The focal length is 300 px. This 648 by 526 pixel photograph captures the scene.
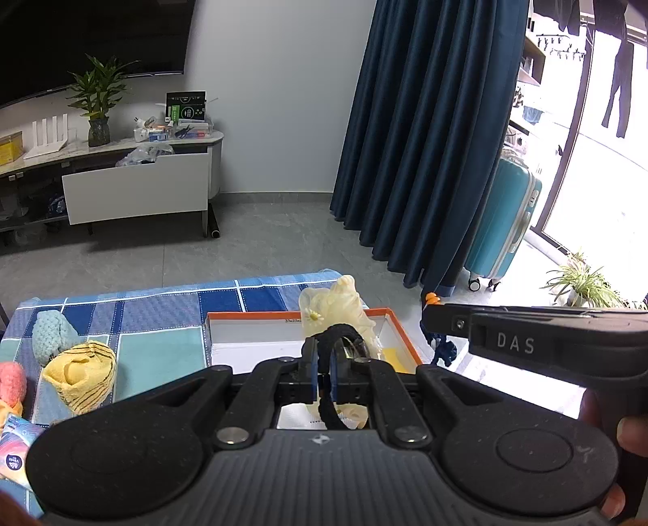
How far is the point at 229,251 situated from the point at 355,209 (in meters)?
0.69

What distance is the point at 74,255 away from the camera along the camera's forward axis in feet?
3.35

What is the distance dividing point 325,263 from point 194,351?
39.65 inches

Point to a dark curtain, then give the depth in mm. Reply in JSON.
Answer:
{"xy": [425, 141], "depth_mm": 1045}

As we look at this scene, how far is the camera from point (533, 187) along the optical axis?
1056mm

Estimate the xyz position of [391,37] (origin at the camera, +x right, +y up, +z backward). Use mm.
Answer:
(316, 1145, -1073)

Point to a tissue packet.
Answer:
[15,445]

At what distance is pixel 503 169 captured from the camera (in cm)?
108.6

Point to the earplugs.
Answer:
(431, 298)

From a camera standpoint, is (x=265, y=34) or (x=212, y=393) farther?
(x=265, y=34)

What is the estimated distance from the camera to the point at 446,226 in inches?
40.99

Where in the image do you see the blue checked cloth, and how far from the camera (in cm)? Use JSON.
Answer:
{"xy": [161, 316], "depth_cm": 37.6}

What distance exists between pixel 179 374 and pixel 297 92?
1.54 meters

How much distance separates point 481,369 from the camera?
940 millimetres

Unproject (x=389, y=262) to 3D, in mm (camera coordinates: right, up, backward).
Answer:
(292, 70, -1340)

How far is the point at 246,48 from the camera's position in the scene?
3.763 feet

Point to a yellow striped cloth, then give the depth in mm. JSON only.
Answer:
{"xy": [81, 374], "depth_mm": 211}

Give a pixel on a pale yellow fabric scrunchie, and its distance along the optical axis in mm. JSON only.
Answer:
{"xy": [335, 311], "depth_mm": 176}

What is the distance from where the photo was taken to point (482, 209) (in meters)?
1.00

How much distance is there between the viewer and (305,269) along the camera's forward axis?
1.26 metres

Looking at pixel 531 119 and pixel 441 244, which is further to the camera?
pixel 531 119

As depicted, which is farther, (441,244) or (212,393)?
(441,244)

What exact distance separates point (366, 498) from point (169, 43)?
62.75 inches
